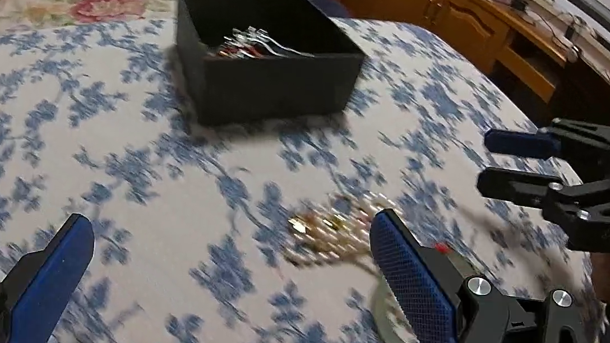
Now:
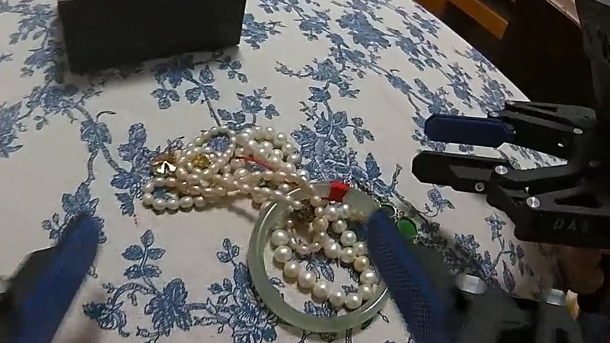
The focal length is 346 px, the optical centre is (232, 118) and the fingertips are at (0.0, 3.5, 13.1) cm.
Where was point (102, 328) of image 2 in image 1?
out of view
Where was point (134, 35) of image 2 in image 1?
[264, 98]
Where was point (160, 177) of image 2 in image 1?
[298, 234]
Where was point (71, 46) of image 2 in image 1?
[202, 100]
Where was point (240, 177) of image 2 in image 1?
[363, 237]
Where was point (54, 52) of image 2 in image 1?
[176, 99]
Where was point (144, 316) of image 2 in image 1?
out of view
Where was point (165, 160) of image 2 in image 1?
[301, 219]
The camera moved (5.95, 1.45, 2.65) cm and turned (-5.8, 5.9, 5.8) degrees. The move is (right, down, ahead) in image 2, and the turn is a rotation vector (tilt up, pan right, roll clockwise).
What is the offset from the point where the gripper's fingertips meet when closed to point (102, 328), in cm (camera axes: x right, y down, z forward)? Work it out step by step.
In image 1: out of view, so can't triangulate
Depth ≈ 11.4 cm
Right of the camera ≈ -5.3 cm
Down from the camera ≈ 8.5 cm
From the fingertips = (right, down, depth) - fingertips = (-5.3, 8.5, 11.4) - (0.0, 3.5, 13.1) = (-5.3, 5.0, -1.7) cm
Would the fingertips close on that exact spot? no
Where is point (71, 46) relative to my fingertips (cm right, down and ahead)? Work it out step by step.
In image 1: (202, 100)
Lens distortion: too large to triangulate
Depth ≈ 20.1 cm
Right of the camera ≈ -10.3 cm
Down from the camera ≈ -4.6 cm
From the fingertips = (right, down, depth) - fingertips = (-10.3, -4.6, 20.1) - (0.0, 3.5, 13.1) = (-10.3, -8.1, 7.0) cm
Would the fingertips close on that exact spot? no
